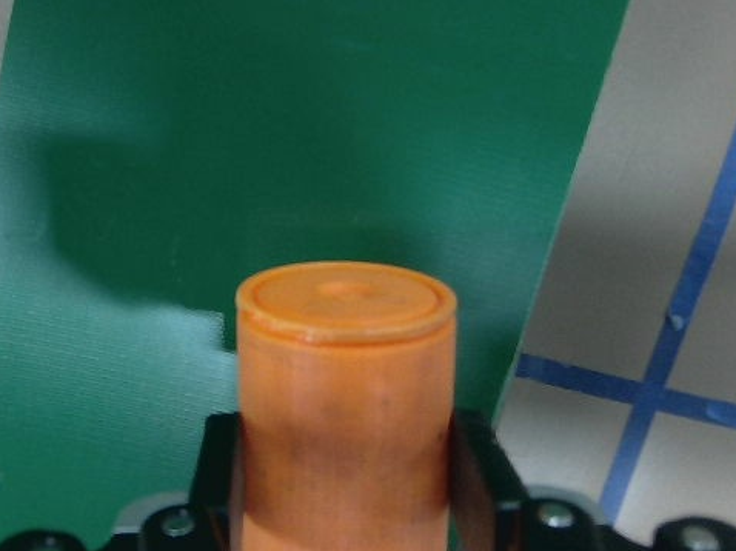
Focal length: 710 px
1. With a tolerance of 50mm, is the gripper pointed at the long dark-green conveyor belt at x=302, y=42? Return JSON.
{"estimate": false}
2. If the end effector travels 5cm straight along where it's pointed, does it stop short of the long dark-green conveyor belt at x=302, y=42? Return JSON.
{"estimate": false}
